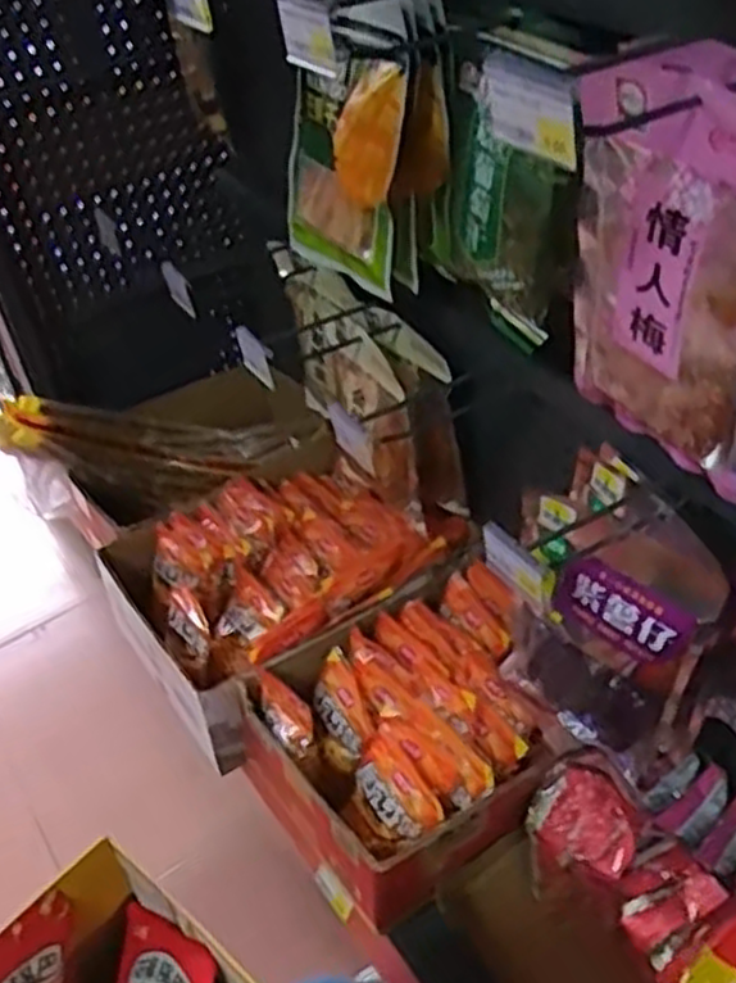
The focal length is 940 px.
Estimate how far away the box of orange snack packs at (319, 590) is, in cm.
114.9
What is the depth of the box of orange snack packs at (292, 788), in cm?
99.4
